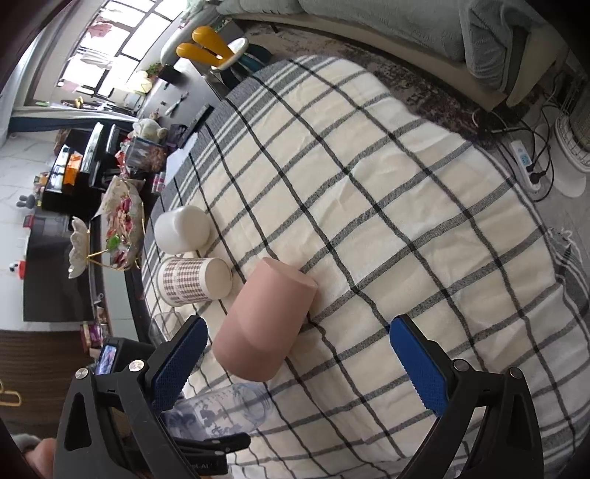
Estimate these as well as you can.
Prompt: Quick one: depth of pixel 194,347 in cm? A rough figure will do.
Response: 9 cm

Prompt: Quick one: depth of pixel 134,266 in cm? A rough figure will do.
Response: 69 cm

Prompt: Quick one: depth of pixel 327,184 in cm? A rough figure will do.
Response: 22 cm

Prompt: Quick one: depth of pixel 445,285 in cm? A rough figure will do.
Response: 16 cm

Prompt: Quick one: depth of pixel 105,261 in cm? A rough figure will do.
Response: 130 cm

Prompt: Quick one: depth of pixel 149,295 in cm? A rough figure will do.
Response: 42 cm

